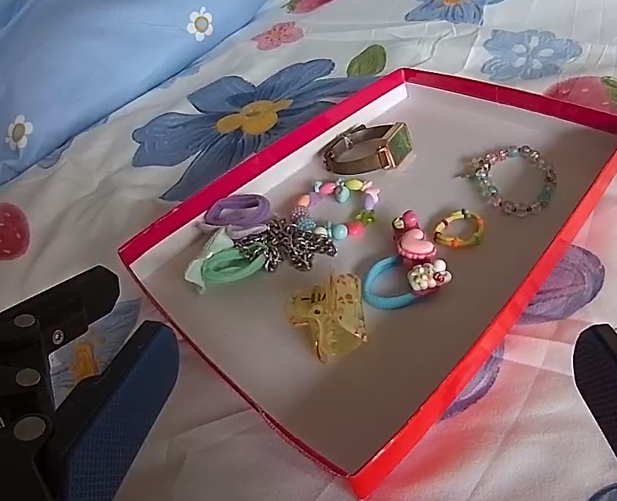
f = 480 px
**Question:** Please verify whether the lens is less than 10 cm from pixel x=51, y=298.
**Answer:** no

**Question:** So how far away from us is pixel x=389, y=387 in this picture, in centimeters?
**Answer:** about 20.9 cm

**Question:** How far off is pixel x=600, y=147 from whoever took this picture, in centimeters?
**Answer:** about 28.6 cm

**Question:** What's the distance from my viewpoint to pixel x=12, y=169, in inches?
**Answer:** about 20.9 in

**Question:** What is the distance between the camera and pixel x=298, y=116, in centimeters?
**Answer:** about 45.3 cm

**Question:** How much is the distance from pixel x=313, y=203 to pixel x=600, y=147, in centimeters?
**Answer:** about 20.6 cm

